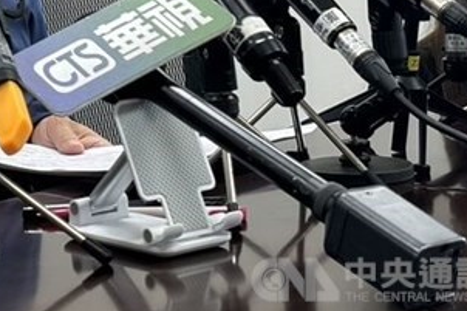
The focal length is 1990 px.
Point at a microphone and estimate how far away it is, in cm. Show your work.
Position in the image: (141, 78)
Edges: (81, 22), (452, 291)
Size in the image = √((452 - 81)² + (291 - 22)²) = 458 px
Physical size ≈ 23.7 cm
Depth = focal length × physical size / size in the image = 1990 × 23.7 / 458 = 103.0 cm
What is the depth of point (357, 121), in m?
1.374
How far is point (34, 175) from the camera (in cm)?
133.0
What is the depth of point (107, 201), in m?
1.186
